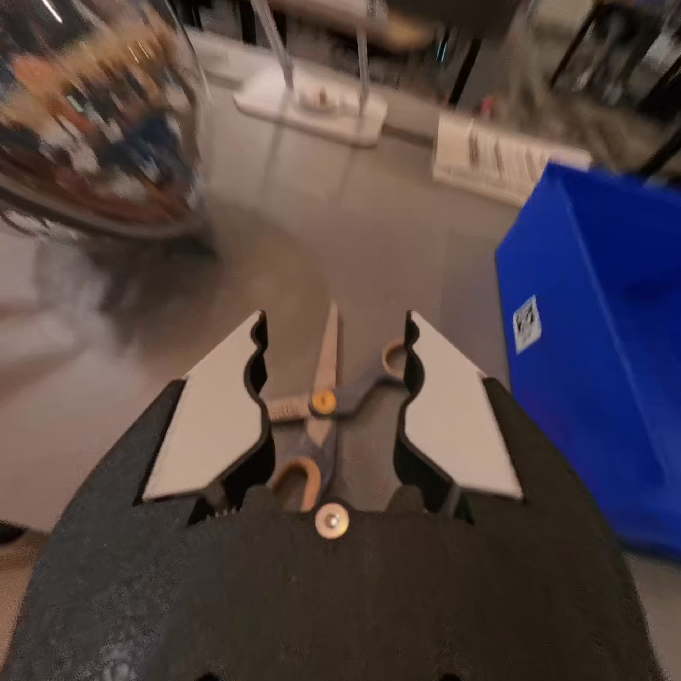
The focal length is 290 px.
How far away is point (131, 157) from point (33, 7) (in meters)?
0.063

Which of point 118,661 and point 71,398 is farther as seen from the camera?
point 71,398

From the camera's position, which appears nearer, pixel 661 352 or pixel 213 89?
pixel 661 352

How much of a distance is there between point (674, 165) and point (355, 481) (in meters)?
3.330

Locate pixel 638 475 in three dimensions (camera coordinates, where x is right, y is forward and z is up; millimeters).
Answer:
(132, 127, -60)

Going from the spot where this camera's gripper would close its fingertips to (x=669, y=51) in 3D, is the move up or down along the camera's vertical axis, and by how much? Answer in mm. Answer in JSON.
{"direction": "up", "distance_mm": 3123}

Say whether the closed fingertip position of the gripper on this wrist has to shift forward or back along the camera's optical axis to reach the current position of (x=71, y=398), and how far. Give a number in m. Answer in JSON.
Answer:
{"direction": "forward", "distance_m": 0.039}

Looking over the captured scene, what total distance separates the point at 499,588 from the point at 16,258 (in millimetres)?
369

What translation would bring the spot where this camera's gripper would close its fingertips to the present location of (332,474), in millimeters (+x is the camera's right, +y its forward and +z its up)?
(-5, 39, -104)

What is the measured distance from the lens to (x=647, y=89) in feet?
10.785

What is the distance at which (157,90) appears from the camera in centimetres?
18.0

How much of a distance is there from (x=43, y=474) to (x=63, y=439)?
0.020 metres

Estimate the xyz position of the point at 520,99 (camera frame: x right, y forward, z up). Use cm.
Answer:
(174.9, 277.1, 233.4)

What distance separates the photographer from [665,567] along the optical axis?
0.640 feet

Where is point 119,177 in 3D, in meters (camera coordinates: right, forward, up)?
(-0.137, 0.177, 0.101)

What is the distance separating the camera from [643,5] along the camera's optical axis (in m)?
2.659

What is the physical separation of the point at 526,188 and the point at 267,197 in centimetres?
38.8

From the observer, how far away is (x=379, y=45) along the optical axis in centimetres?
160.0

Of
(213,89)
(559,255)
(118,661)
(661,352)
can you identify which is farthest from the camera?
(213,89)

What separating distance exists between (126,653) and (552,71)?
525.0 centimetres

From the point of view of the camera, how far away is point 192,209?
0.739 ft

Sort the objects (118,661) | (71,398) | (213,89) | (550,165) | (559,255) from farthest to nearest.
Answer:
1. (213,89)
2. (550,165)
3. (559,255)
4. (71,398)
5. (118,661)

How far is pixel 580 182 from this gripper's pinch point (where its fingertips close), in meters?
0.289

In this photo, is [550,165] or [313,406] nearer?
[313,406]

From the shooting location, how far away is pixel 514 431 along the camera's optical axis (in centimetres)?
7.4

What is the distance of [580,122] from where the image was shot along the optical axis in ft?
8.913

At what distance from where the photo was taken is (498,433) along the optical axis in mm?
73
